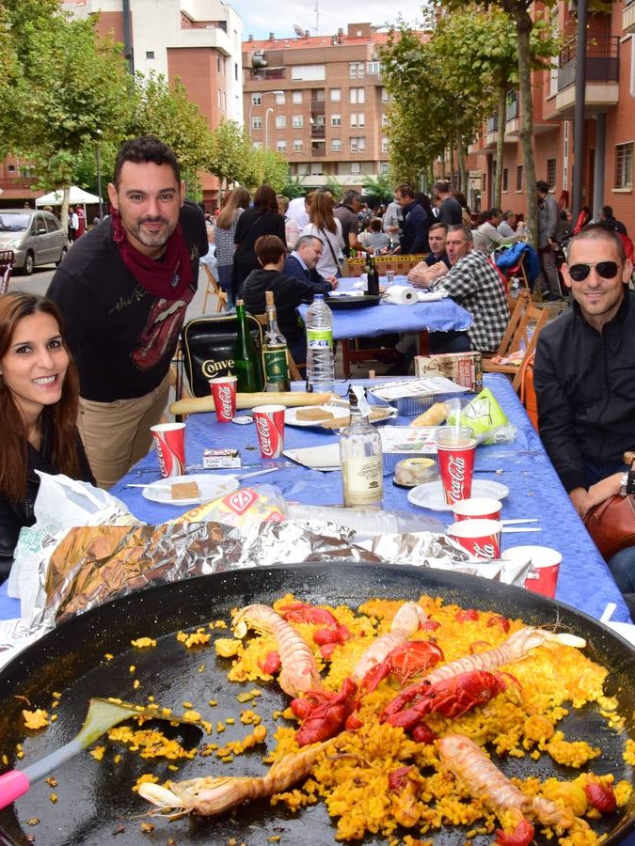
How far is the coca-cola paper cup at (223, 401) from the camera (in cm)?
417.2
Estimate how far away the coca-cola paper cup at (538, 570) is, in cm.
211.7
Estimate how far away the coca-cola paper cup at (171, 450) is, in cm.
330.7
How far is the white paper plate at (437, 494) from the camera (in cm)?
299.0
